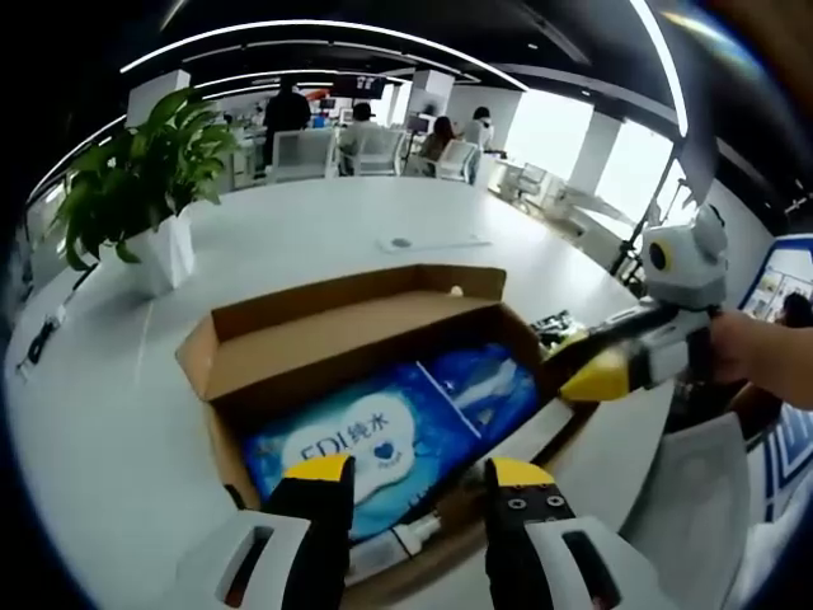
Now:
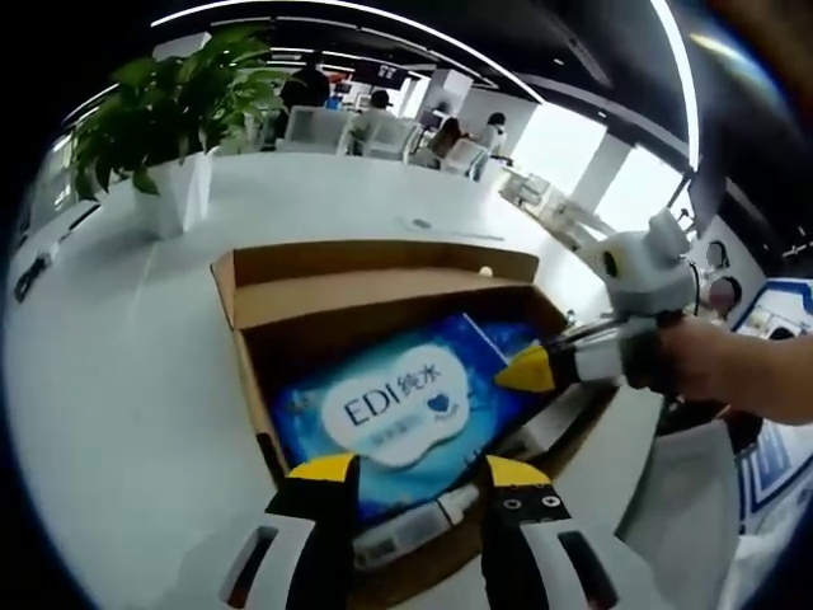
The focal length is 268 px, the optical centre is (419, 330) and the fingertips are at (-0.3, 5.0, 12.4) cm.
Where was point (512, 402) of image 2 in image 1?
[459, 445]
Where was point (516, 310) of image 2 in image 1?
[487, 331]
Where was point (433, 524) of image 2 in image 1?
[390, 554]
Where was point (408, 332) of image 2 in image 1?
[361, 381]
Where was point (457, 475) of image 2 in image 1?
[403, 515]
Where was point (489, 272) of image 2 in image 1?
[460, 292]
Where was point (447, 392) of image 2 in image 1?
[393, 440]
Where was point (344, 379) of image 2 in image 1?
[303, 426]
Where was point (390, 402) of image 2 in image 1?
[340, 448]
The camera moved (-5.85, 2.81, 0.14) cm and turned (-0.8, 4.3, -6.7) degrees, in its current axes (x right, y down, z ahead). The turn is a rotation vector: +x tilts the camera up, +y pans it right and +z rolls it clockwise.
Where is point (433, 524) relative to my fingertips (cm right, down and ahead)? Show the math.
Same point in image 1: (390, 554)
Lens distortion: too large to triangulate
Depth ≈ 13.8 cm
Right of the camera ≈ 0.9 cm
Down from the camera ≈ 12.4 cm
Offset = (right, down, depth) - fingertips = (0.9, 12.4, 13.8) - (-0.3, 5.0, 12.4) = (1.2, 7.4, 1.4) cm
If I closed now, would that point be between the fingertips? no
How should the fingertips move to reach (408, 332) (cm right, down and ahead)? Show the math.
Same point in image 1: (361, 381)
Lens distortion: small
Corrected for the turn = (361, 381) rotated by (0.8, -4.3, 6.7) degrees = (334, 370)
Disparity in x = 334 - 408 = -74 px
Pixels from centre = 334 - 419 = -85 px
Depth = (focal length * move right - pixels from centre * move ahead) / disparity = (268 * (-5.85) - (-85) * 0.14) / (-74) = (-1567.8 - (-11.9)) / (-74) = -1555.9 / (-74) = 21.0 cm
Right of the camera = (x - centre x) * depth / focal length = (408 - 419) * 21.0 / 268 = -0.9 cm
Down from the camera = (y - centre y) * depth / focal length = (332 - 330) * 21.0 / 268 = 0.2 cm
Offset = (right, down, depth) - fingertips = (-0.9, 0.2, 21.0) - (-0.3, 5.0, 12.4) = (-0.6, -4.8, 8.6) cm
If I closed now, would that point be between the fingertips? no
